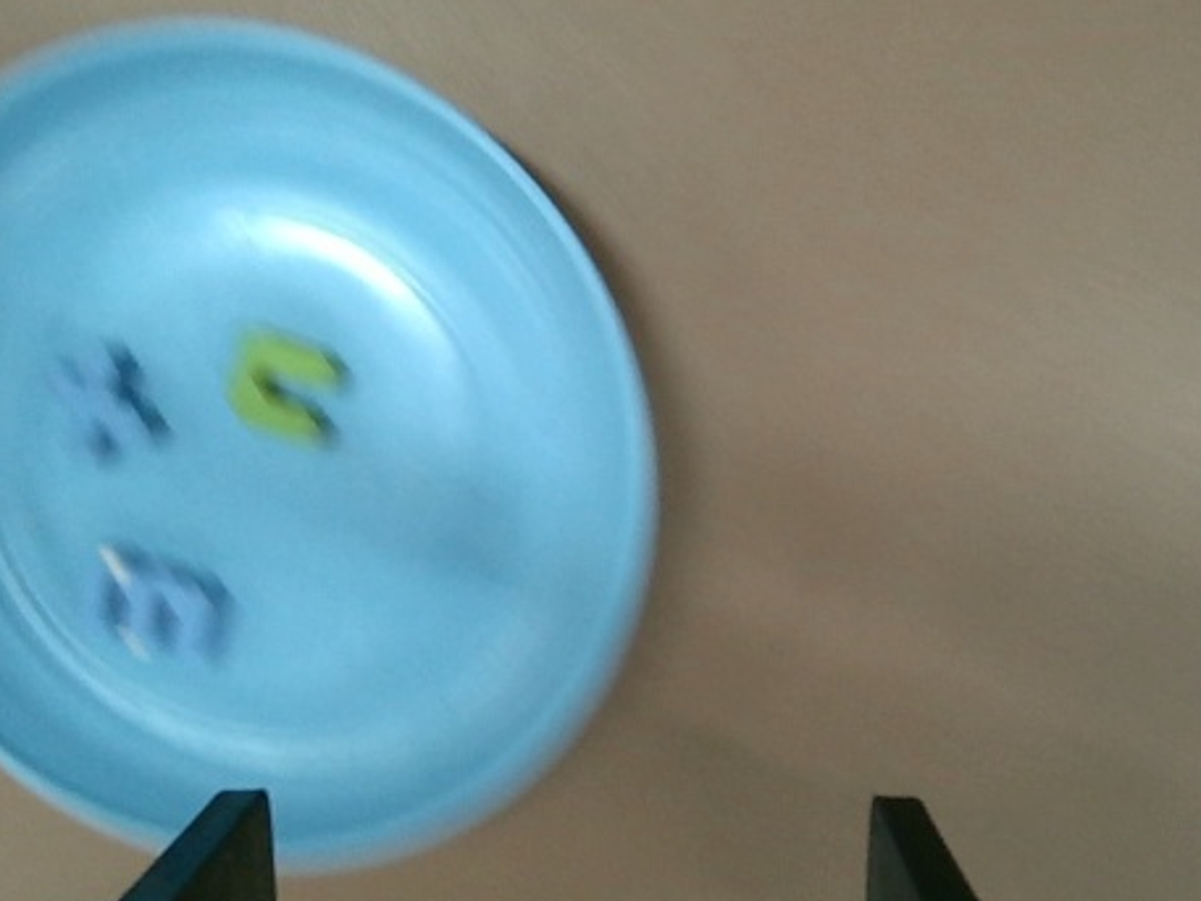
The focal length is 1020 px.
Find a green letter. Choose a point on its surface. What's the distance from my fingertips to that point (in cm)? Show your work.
Where the fingertips would meet: pixel (569, 853), depth ~ 16.4 cm
Green letter: pixel (285, 382), depth ~ 25.0 cm
Ahead = object depth - fingertip depth = 25.0 - 16.4 = 8.6 cm
Right of the fingertips ~ -7.5 cm
Down from the fingertips ~ -8.3 cm
Total distance = sqrt(ahead**2 + right**2 + down**2) = sqrt(8.6**2 + (-7.5)**2 + (-8.3)**2) = 14.1 cm
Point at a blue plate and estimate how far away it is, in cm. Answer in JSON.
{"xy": [245, 432], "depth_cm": 25.7}
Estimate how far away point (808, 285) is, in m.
0.244
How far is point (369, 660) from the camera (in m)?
0.264
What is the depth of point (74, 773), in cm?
26.0
